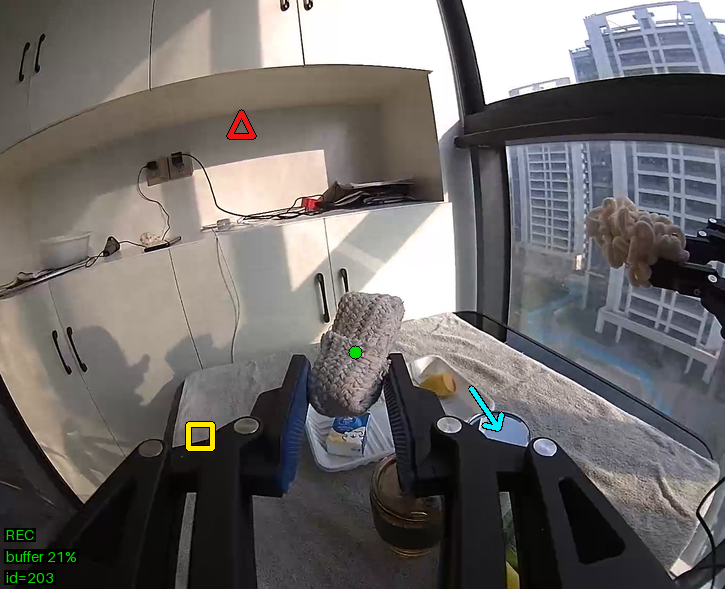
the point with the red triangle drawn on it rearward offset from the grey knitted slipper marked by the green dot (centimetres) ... 85
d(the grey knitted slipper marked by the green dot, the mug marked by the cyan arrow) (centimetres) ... 25
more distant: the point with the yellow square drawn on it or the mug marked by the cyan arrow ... point with the yellow square drawn on it
